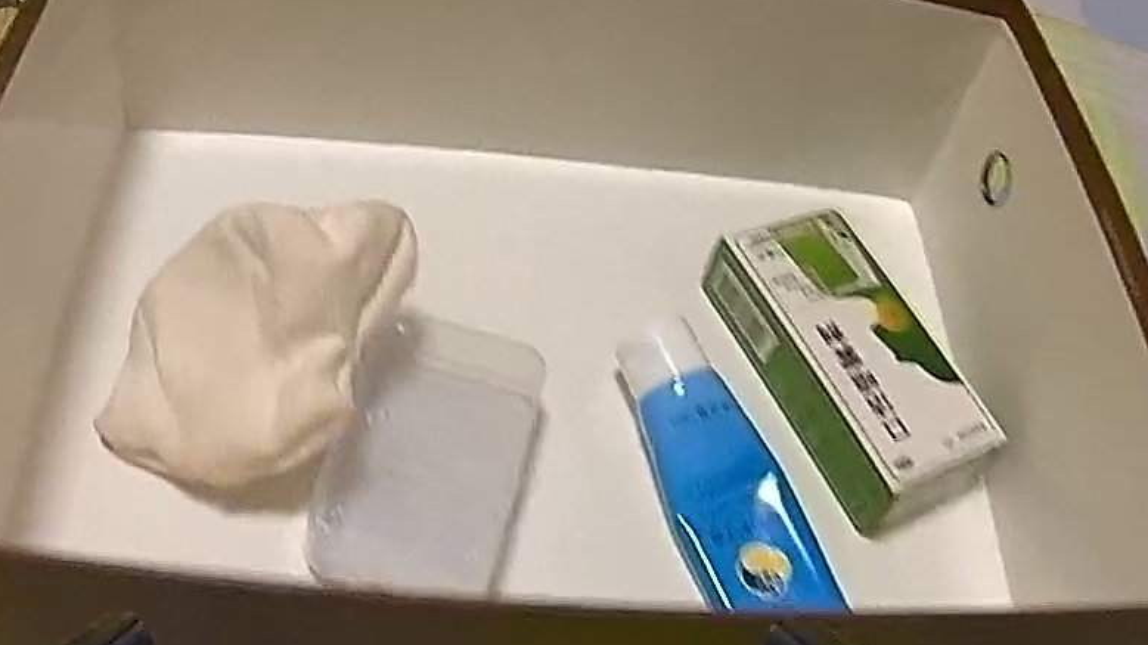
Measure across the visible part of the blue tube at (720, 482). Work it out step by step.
True size ≈ 4.0 cm
Edge pixels: (662, 510), (773, 458)
Apparent size = √((773 - 662)² + (510 - 458)²) = 123 px
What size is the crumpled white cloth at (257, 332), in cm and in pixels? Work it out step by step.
True size ≈ 9.4 cm
Edge pixels: (191, 493), (310, 207)
Apparent size = √((310 - 191)² + (493 - 207)²) = 310 px
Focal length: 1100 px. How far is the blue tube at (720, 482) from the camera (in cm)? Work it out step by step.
Depth = focal length × true size / apparent size = 1100 × 4.0 / 123 = 35.8 cm
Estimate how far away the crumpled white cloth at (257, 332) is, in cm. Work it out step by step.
Depth = focal length × true size / apparent size = 1100 × 9.4 / 310 = 33.4 cm
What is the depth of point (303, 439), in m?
0.321
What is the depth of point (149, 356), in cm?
33.2
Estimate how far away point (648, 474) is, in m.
0.360
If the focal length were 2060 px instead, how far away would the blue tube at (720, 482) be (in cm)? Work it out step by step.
Depth = focal length × true size / apparent size = 2060 × 4.0 / 123 = 67.0 cm
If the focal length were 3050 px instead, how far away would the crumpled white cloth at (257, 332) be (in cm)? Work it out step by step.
Depth = focal length × true size / apparent size = 3050 × 9.4 / 310 = 92.5 cm
